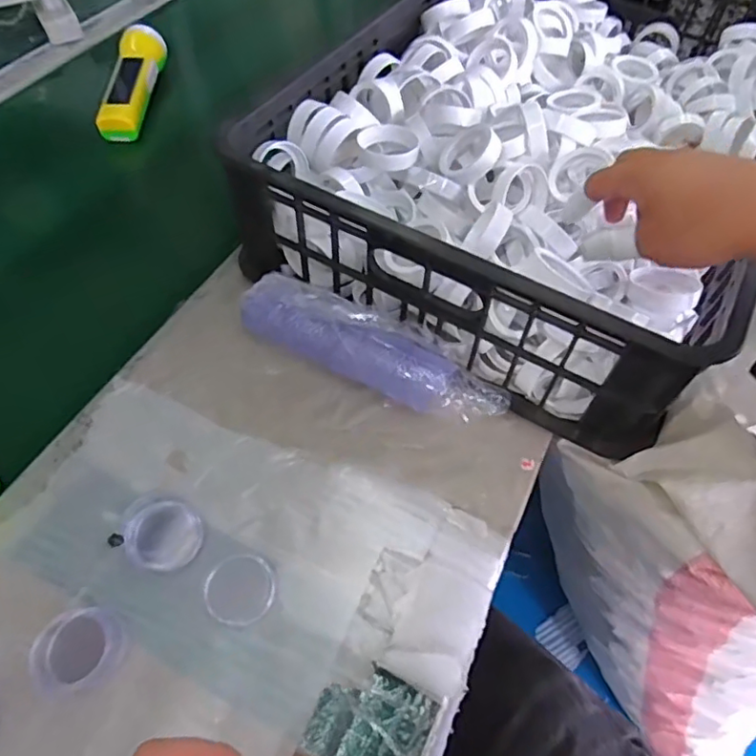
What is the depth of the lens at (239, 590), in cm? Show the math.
Edges: (239, 554), (239, 627)
True size: about 4.8 cm
Apparent size = 627 - 554 = 73 px
Focal length: about 580 px
Depth = focal length * true size / apparent size = 580 * 4.8 / 73 = 38.1 cm
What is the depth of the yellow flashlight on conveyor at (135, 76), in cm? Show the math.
Edges: (150, 26), (114, 143)
True size: about 14.3 cm
Apparent size = sqrt((150 - 114)^2 + (143 - 26)^2) = 122 px
Depth = focal length * true size / apparent size = 580 * 14.3 / 122 = 68.0 cm
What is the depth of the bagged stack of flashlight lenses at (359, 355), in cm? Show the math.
Edges: (246, 290), (508, 409)
True size: about 23.1 cm
Apparent size = sqrt((508 - 246)^2 + (409 - 290)^2) = 288 px
Depth = focal length * true size / apparent size = 580 * 23.1 / 288 = 46.5 cm
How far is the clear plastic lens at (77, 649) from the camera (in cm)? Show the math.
Edges: (30, 650), (126, 650)
True size: about 5.8 cm
Apparent size = 126 - 30 = 96 px
Depth = focal length * true size / apparent size = 580 * 5.8 / 96 = 35.0 cm
